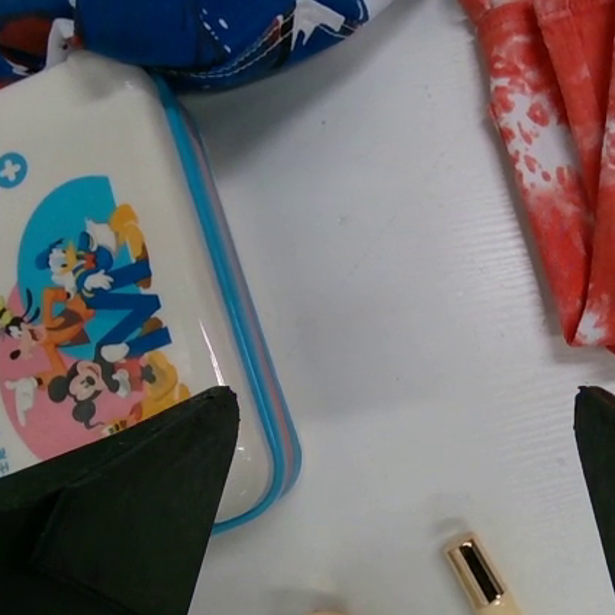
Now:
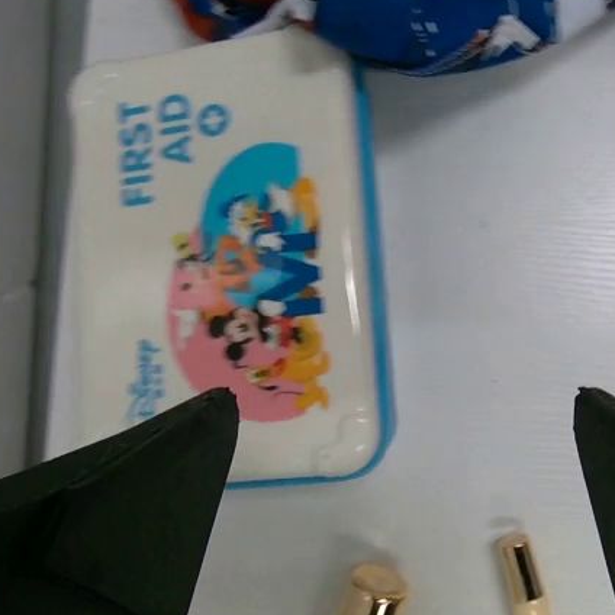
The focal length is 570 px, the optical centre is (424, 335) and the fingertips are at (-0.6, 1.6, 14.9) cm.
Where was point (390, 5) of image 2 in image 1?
[161, 3]
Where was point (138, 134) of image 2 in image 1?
out of view
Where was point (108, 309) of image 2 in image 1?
out of view
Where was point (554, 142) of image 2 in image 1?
[397, 121]
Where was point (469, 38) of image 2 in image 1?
[266, 27]
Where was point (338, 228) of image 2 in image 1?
[170, 249]
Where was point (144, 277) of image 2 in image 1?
out of view
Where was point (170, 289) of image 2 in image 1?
out of view
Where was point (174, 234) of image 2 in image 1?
out of view
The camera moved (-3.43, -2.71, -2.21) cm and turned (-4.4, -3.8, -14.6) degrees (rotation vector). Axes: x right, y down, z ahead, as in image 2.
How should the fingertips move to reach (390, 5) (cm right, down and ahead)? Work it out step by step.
In image 1: (161, 3)
Lens distortion: small
Corrected for the turn = (161, 3) rotated by (4.4, 3.8, 14.6) degrees = (292, -103)
Disparity in y = -103 - 5 = -108 px
Pixels from centre = -103 - 335 = -438 px
Depth = (focal length * move down - pixels from centre * move ahead) / disparity = (570 * (-2.71) - (-438) * (-2.21)) / (-108) = (-1544.7 - 967.98) / (-108) = -2512.68 / (-108) = 23.3 cm
Right of the camera ≈ -1.4 cm
Down from the camera ≈ -13.7 cm
Offset = (right, down, depth) - fingertips = (-1.4, -13.7, 23.3) - (-0.6, 1.6, 14.9) = (-0.8, -15.3, 8.4) cm
Would closing now pinch that exact spot? no
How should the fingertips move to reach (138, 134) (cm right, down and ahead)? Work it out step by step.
In image 1: out of view, so can't triangulate
Depth by eye ≈ 26.0 cm
Right of the camera ≈ -13.2 cm
Down from the camera ≈ -9.3 cm
Offset = (right, down, depth) - fingertips = (-13.2, -9.3, 26.0) - (-0.6, 1.6, 14.9) = (-12.6, -10.9, 11.1) cm
Would closing now pinch that exact spot? no
